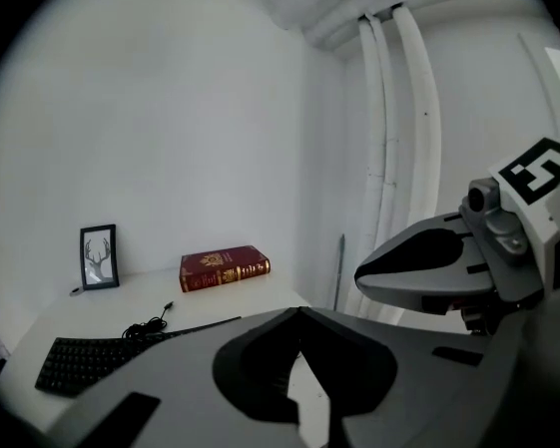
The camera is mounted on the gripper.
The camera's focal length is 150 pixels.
Prompt: What's the distance to the spot at pixel 237,147 from the camera position? Roughly is fine. Say it as you would aloud.
Response: five hundred thirty-seven millimetres

Prompt: What's the range from the camera to the spot at pixel 237,198? Roughly is fine. Say it as you would aloud.
Response: five hundred seventy-seven millimetres

Prompt: What's the camera's distance to the spot at pixel 384,229? Roughly is fine. Say it as you would aloud.
Response: four hundred seventy-three millimetres

Prompt: Estimate the true distance between the spot at pixel 264,293 and the spot at pixel 237,147. Roughly is fine. Say it as you would aloud.
Response: five hundred nineteen millimetres

Prompt: Which lies at a shorter distance from the camera: the spot at pixel 180,142 or the spot at pixel 294,270?
Response: the spot at pixel 180,142

Prompt: Is the spot at pixel 264,293 nearer the camera than the spot at pixel 296,280, or is it the reverse?
Response: the spot at pixel 264,293

